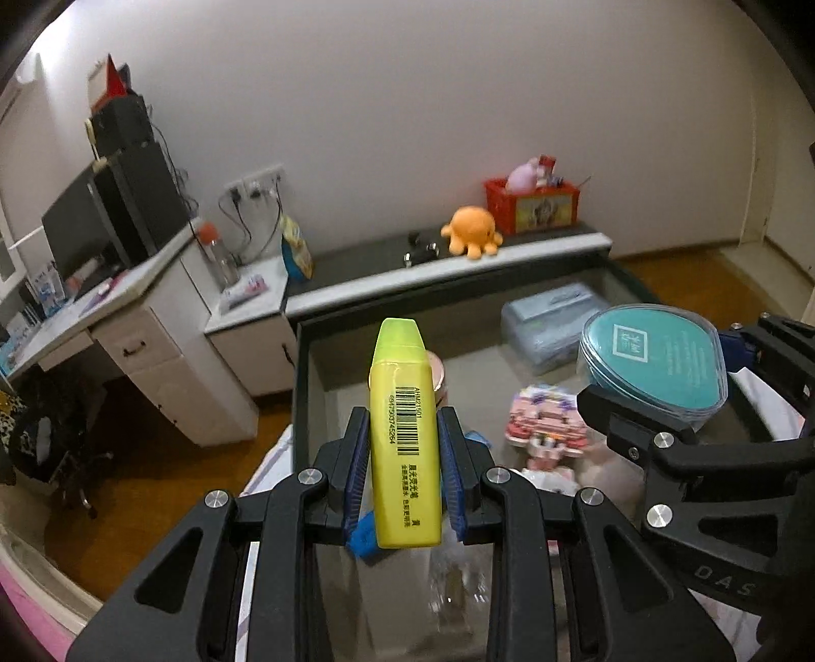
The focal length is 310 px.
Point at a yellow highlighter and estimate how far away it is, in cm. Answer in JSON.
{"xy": [403, 408], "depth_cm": 10.8}
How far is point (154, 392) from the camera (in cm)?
80.4
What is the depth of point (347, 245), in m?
1.176
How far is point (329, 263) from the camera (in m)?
1.087
